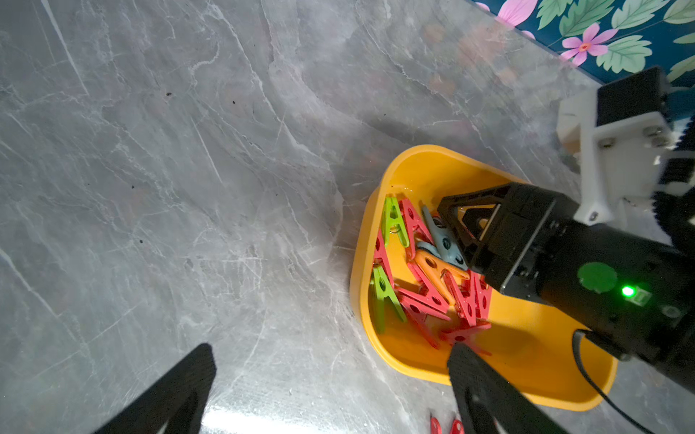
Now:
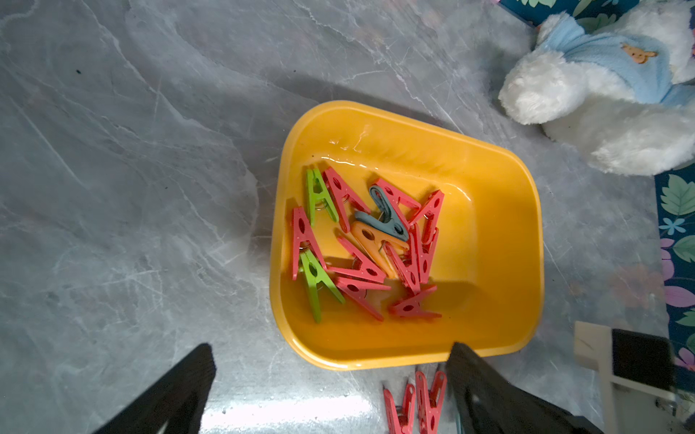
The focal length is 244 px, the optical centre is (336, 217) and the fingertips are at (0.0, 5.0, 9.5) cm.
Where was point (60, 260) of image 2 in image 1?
[199, 237]
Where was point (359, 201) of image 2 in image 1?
[426, 232]
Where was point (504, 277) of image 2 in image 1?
[569, 333]
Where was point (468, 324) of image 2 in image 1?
[525, 372]
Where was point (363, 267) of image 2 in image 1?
[429, 295]
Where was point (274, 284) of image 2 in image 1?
[358, 288]
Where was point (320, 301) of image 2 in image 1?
[385, 314]
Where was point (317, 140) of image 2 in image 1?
[401, 174]
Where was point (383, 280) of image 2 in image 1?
[446, 311]
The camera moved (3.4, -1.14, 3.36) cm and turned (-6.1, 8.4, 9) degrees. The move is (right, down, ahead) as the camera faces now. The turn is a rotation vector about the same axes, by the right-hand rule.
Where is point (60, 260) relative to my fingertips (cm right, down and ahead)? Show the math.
In image 1: (199, 237)
Lens distortion: small
With the camera's turn undone = (199, 237) rotated by (6.1, -8.4, -9) degrees = (152, 238)
Disparity in x = 152 - 60 = 92 px
Pixels from centre = 152 - 336 = -184 px
Depth = (focal length * move right - pixels from centre * move ahead) / disparity = (244 * 3.4 - (-184) * 3.36) / 92 = (829.6 - (-618.24)) / 92 = 1447.84 / 92 = 15.7 cm
Right of the camera: about -17.9 cm
Down from the camera: about 2.6 cm
From the fingertips = (right, down, depth) - fingertips = (-17.9, 2.6, 15.7) - (0.0, 5.0, 9.5) = (-17.9, -2.4, 6.2) cm
Between the fingers? no
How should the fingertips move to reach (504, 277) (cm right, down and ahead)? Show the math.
In image 1: (569, 333)
Lens distortion: small, but non-square pixels can throw off triangulation
Depth: about 24.5 cm
Right of the camera: about 17.0 cm
Down from the camera: about 5.7 cm
From the fingertips = (right, down, depth) - fingertips = (17.0, 5.7, 24.5) - (0.0, 5.0, 9.5) = (17.0, 0.7, 15.0) cm
Between the fingers? no
